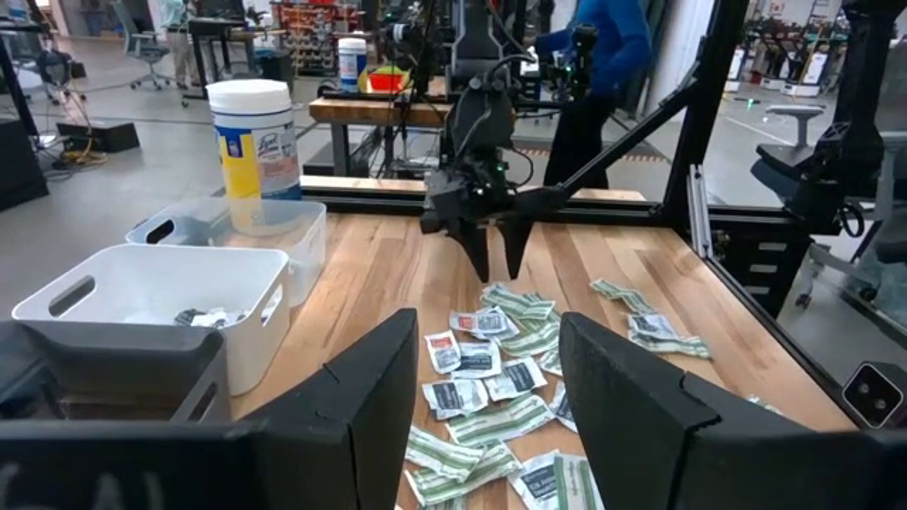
Question: How far away is the green-and-white strip at pixel (499, 424) from the hand's fingertips? Answer in cm. A rough figure will do. Say it as you would aloud.
Answer: thirty centimetres

Question: what's the forward distance to the small white packet at pixel (479, 354) from the fingertips along the gripper's axis
Answer in cm. A rough figure will do. Say it as you would aloud.
Answer: thirty-one centimetres

Question: Give the up/down error between the gripper's forward axis and the small white packet at pixel (479, 354), measured in the wrist camera view. Answer in cm. A rough figure will do. Say it as you would aloud.
Answer: nineteen centimetres down

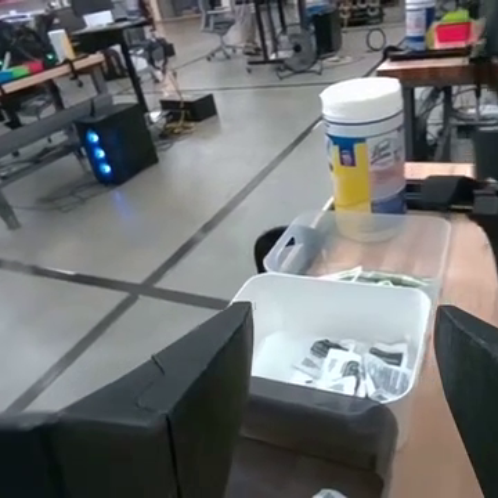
Question: How far away is the white bin at pixel (311, 309) from the hand's fingertips? Answer in cm. A rough figure will do. Say it as you would aloud.
Answer: thirty-eight centimetres

